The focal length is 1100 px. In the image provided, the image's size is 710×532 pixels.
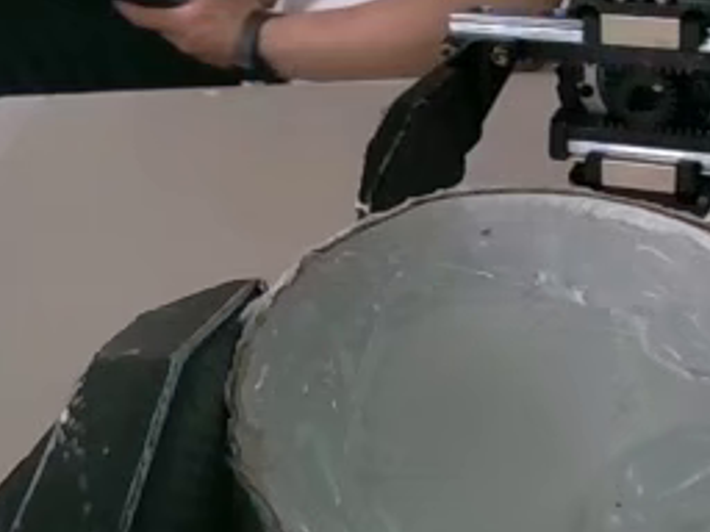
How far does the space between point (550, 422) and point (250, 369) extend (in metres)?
0.023

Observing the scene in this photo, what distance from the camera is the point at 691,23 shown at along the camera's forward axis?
0.765ft

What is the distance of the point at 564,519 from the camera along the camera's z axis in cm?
7.7

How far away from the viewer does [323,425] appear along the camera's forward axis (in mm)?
82

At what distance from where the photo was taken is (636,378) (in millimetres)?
86

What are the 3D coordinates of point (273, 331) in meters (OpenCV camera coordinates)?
(-0.006, 0.005, 0.089)

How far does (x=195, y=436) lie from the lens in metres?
0.078

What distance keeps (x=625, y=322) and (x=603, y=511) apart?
1.9 cm

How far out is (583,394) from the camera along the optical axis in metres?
0.085

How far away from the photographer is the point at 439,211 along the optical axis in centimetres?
10.2

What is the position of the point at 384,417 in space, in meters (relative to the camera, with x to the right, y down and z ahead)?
(0.002, 0.012, 0.083)

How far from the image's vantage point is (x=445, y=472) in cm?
8.0

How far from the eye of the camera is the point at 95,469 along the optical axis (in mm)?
70

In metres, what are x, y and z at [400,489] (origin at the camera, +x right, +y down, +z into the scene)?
(0.003, 0.016, 0.078)

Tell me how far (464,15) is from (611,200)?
15.7cm
